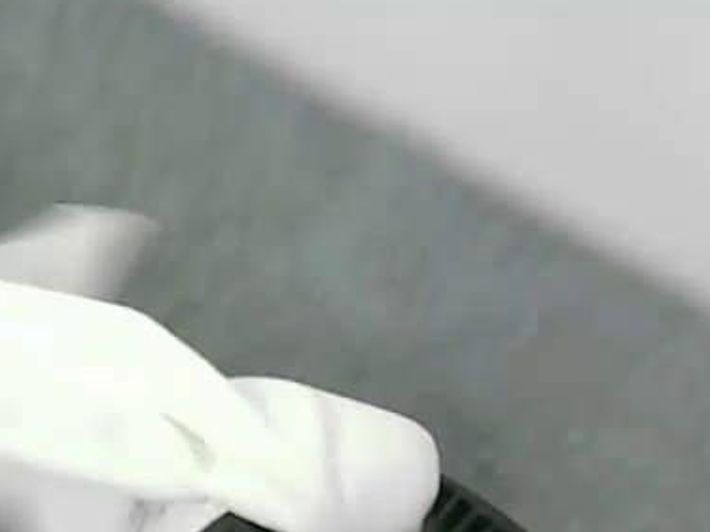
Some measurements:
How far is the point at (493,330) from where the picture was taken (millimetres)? approx. 467 millimetres
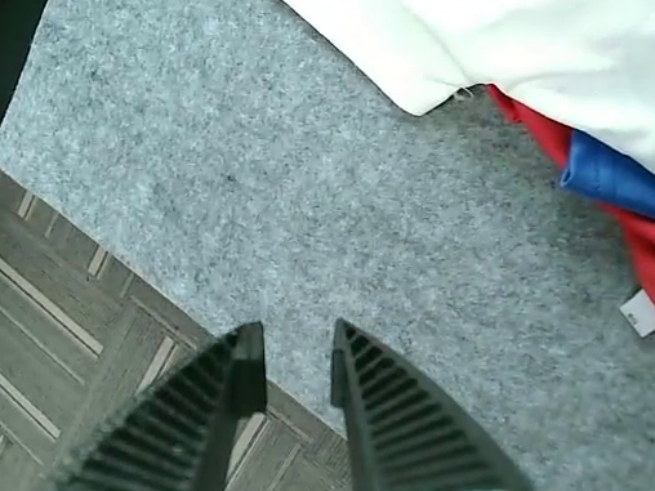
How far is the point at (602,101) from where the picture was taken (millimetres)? approx. 209 millimetres
